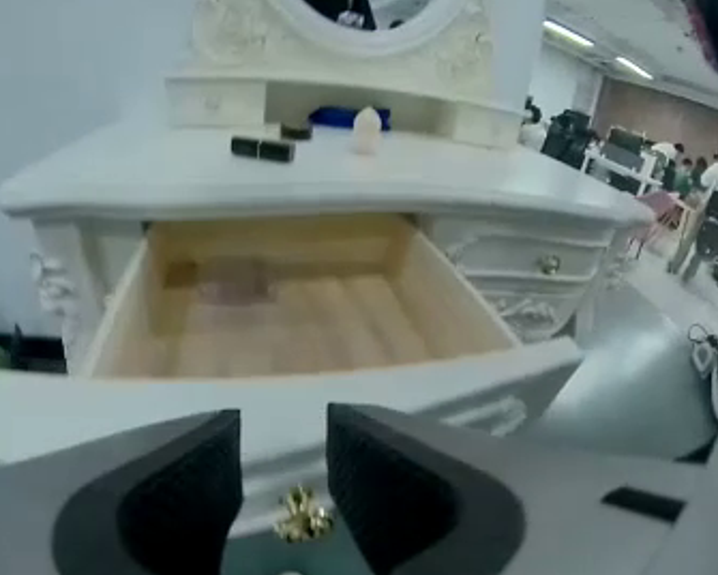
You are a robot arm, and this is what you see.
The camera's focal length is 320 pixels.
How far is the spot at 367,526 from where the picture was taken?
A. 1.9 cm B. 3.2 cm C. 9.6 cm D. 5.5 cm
C.

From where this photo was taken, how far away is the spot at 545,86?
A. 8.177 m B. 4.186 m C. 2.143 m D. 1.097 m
B.

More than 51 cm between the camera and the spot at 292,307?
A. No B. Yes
A.

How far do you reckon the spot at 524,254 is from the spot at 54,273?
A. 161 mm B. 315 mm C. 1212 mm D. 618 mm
D.

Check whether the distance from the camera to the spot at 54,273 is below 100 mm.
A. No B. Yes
A.

